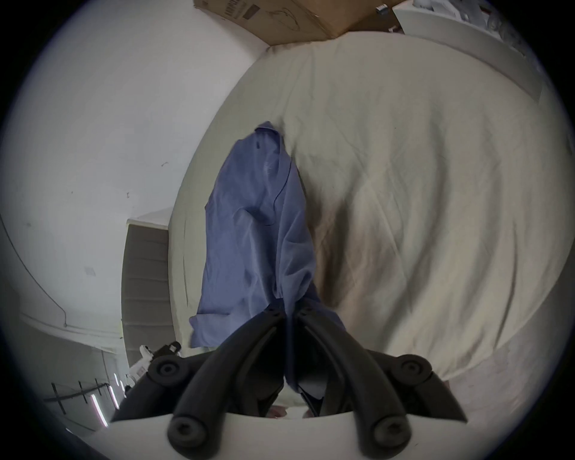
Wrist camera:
Operator: How much distance separates the camera from the surface at x=416, y=167?
[a] 0.096 metres
[b] 0.136 metres
Robot: [b]
Operator: Estimate how far from the lens the surface at x=350, y=216 is.
[a] 0.378 metres
[b] 0.089 metres
[c] 0.184 metres
[d] 0.779 metres
Robot: [c]
Operator: What depth would a depth sensor at the camera report for the surface at x=246, y=332?
[a] 0.178 metres
[b] 0.112 metres
[c] 0.070 metres
[d] 0.044 metres
Robot: [c]
